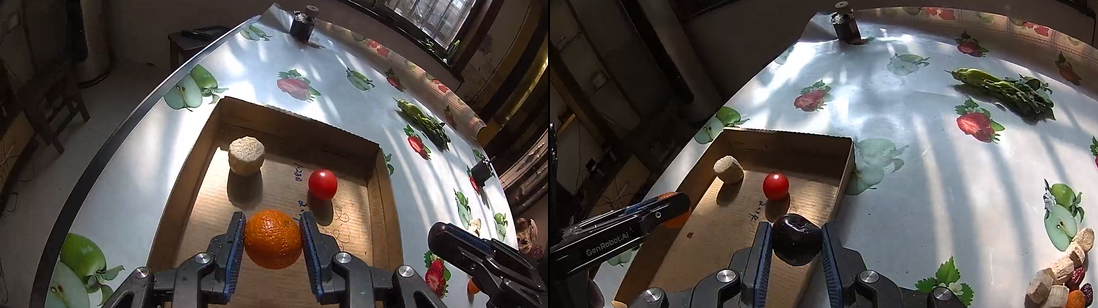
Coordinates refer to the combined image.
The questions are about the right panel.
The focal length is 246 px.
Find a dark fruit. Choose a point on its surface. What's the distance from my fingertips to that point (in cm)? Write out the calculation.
Where the fingertips would meet: at (795, 232), depth ≈ 12.9 cm
Dark fruit: at (796, 239), depth ≈ 11.3 cm
Ahead = object depth - fingertip depth = 11.3 - 12.9 = -1.6 cm
Right of the fingertips ≈ 0.0 cm
Down from the fingertips ≈ -0.1 cm
Straight-line distance = √(ahead² + right² + down²) = √((-1.6)² + 0.0² + (-0.1)²) = 1.6 cm
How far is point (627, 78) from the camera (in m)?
1.47
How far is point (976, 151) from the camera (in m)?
0.23
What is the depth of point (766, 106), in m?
0.43
